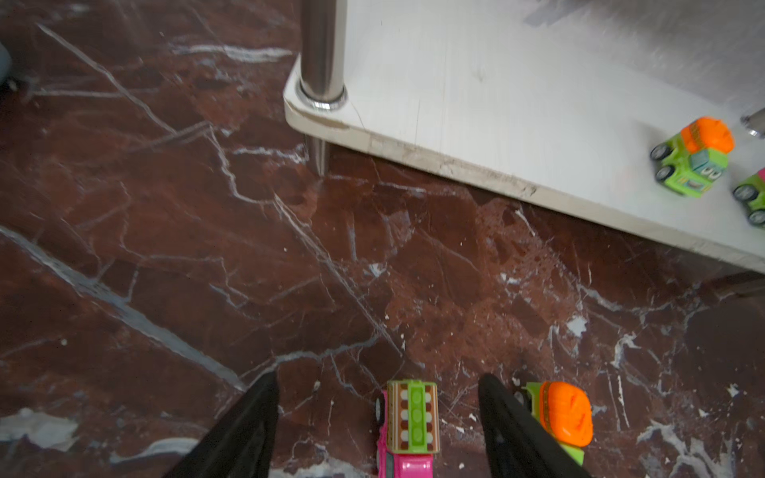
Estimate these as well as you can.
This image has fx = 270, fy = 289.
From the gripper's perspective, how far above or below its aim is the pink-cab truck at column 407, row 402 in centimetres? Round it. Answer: 5 down
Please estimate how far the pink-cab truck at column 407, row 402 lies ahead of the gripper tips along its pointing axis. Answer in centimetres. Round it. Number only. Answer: 3
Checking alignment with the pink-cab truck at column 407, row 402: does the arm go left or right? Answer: right
